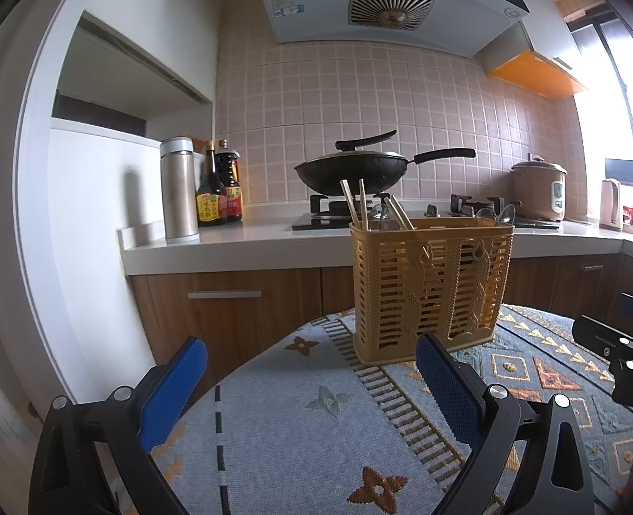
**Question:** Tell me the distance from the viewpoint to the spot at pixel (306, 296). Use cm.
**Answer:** 44.8 cm

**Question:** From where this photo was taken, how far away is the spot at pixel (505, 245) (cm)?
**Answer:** 23.2 cm

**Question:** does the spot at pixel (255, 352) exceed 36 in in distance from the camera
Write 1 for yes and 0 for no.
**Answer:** 0

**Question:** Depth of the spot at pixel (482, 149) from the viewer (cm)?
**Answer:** 91.2 cm

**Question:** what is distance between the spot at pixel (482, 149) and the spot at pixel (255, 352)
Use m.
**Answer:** 1.163 m

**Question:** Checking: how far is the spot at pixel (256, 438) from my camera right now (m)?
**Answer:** 0.173 m

